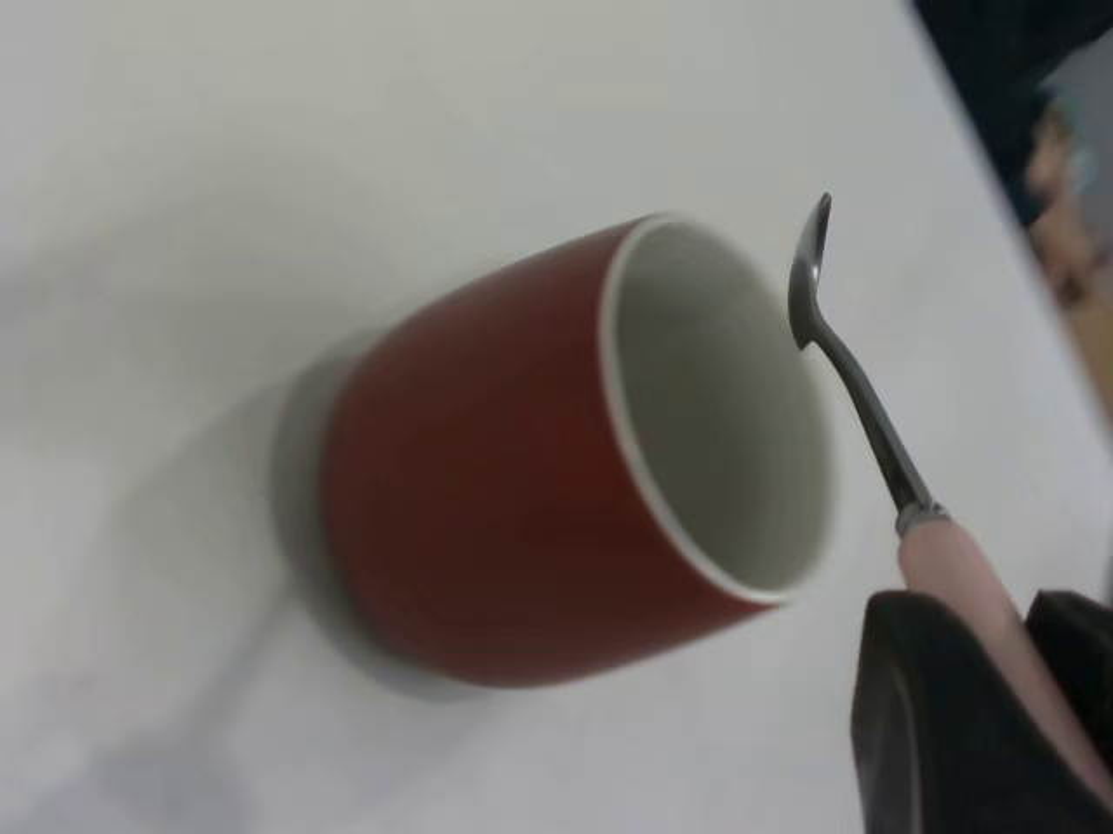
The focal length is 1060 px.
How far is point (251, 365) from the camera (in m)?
0.241
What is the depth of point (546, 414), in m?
0.190
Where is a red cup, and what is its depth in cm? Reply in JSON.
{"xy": [578, 452], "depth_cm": 18.7}
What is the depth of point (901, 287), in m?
0.544
